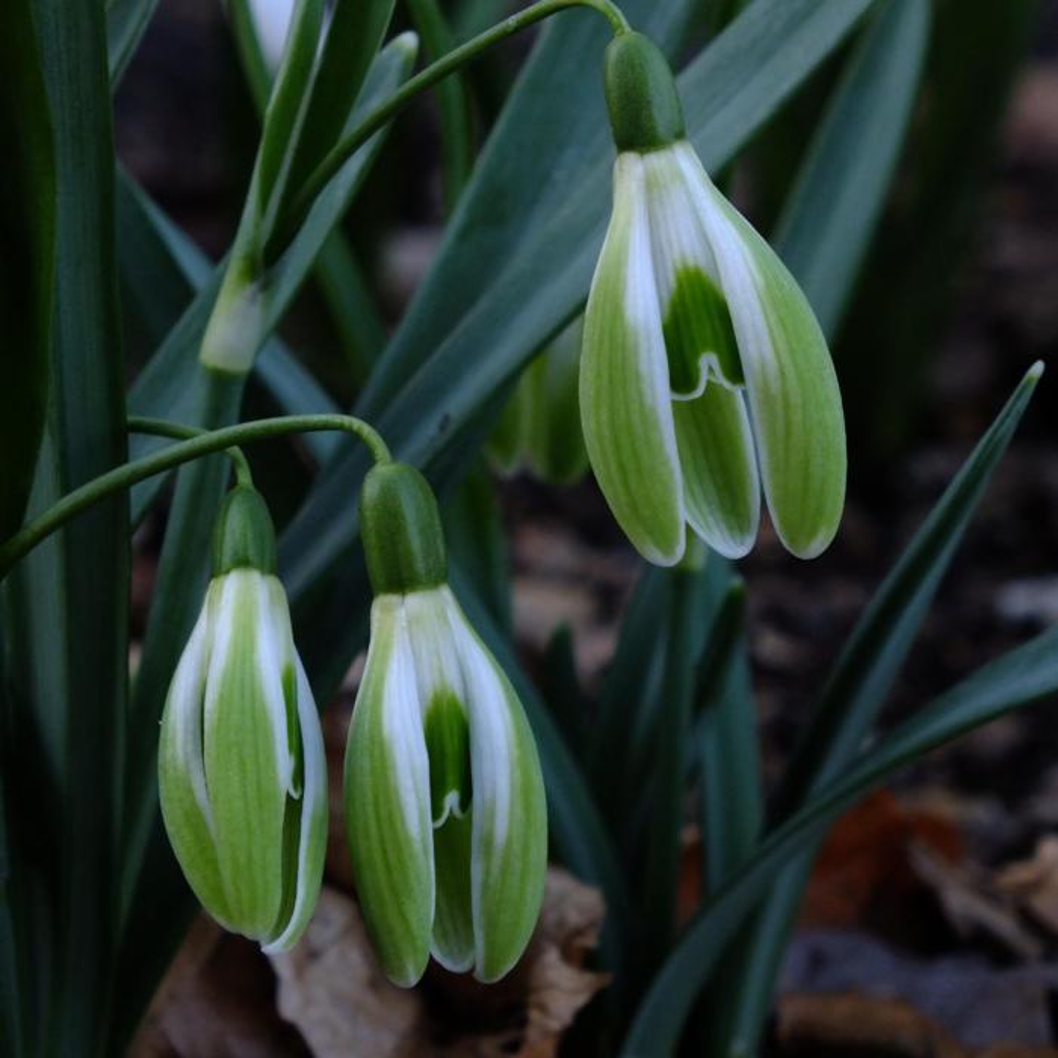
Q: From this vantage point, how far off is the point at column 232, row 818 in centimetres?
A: 15.0
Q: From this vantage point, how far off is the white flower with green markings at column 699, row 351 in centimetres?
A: 15.2
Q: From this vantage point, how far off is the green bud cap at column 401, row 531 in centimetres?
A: 15.3
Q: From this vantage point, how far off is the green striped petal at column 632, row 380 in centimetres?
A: 14.8
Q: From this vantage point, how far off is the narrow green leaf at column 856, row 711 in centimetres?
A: 20.0
